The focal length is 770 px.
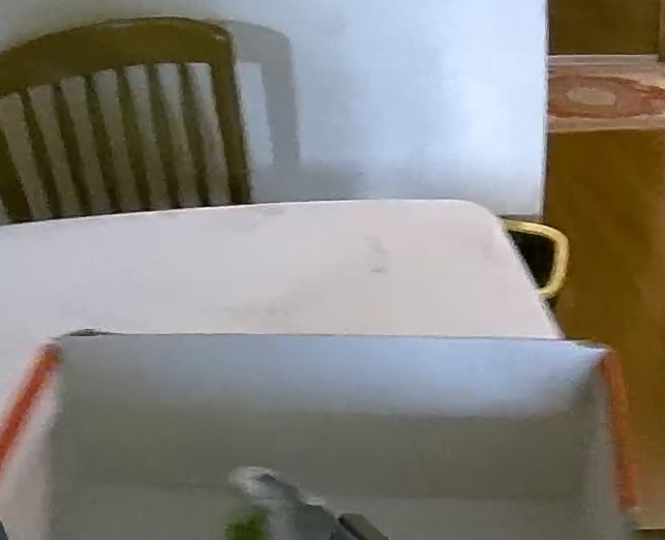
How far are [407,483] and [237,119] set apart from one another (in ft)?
2.87

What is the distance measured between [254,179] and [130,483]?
1.01 metres

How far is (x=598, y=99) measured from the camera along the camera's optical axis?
2.56m

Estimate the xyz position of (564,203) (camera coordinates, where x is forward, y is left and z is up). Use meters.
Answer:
(2.070, -0.644, 0.189)

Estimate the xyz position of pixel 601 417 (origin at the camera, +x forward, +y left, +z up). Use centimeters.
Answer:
(32.5, -12.1, -6.1)

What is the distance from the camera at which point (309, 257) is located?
1.952 ft

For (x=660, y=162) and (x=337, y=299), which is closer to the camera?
(x=337, y=299)

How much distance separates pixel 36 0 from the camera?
3.807 ft

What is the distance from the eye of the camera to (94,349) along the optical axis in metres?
0.36

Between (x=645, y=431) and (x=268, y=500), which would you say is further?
(x=645, y=431)

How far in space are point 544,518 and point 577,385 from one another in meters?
0.08

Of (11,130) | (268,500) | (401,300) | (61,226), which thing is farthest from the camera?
(11,130)

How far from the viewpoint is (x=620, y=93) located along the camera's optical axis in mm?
2590

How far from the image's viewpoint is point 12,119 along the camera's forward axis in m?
1.17

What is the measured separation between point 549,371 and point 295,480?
147 mm

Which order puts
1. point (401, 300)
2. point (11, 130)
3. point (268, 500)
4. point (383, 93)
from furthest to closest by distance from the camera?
point (383, 93)
point (11, 130)
point (401, 300)
point (268, 500)

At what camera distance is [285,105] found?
131.3 centimetres

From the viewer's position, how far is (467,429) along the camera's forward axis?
0.37 metres

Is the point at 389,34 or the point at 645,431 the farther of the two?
the point at 645,431

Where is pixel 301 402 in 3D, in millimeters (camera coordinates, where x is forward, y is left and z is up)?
(371, 14, -64)

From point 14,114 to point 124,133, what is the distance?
0.603 feet

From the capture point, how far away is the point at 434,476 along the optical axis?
387 millimetres

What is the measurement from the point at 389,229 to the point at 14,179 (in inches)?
32.09
